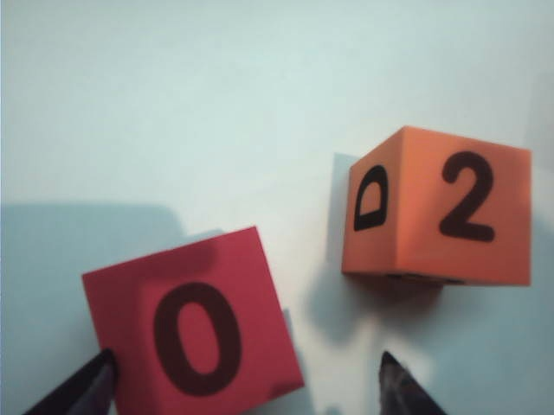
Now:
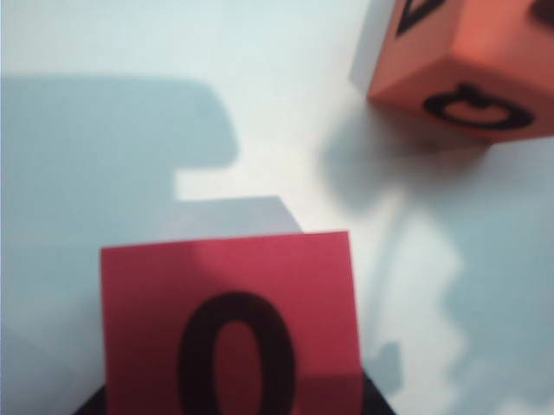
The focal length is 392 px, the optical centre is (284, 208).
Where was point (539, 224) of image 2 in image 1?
[497, 340]
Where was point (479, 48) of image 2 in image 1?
[413, 262]
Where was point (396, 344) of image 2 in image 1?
out of view
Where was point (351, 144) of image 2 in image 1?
[338, 310]
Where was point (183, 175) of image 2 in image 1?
hidden
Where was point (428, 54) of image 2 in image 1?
[380, 260]
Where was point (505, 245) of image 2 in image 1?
[475, 364]
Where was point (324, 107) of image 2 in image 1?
[311, 286]
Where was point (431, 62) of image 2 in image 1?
[384, 268]
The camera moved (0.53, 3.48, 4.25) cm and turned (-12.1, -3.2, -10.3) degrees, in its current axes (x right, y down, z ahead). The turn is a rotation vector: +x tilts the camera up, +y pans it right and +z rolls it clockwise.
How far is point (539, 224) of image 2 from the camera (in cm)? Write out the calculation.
In image 1: (497, 340)
Lens distortion: small
With the camera's turn undone = (497, 340) rotated by (12.1, 3.2, 10.3) degrees = (494, 292)
Shift in y = 292 - 224 = 68 px
Pixels from centre = 292 - 208 = 84 px
Depth = (focal length * move down - pixels from centre * move ahead) / shift = (392 * 3.48 - 84 * 4.25) / 68 = (1364.16 - 357) / 68 = 1007.16 / 68 = 14.8 cm
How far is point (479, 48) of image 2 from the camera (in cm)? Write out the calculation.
In image 1: (413, 262)
Lens distortion: small
With the camera's turn undone = (413, 262) rotated by (12.1, 3.2, 10.3) degrees = (431, 204)
Shift in y = 204 - 48 = 156 px
Pixels from centre = 204 - 208 = -4 px
Depth = (focal length * move down - pixels from centre * move ahead) / shift = (392 * 3.48 - (-4) * 4.25) / 156 = (1364.16 - (-17)) / 156 = 1381.16 / 156 = 8.9 cm
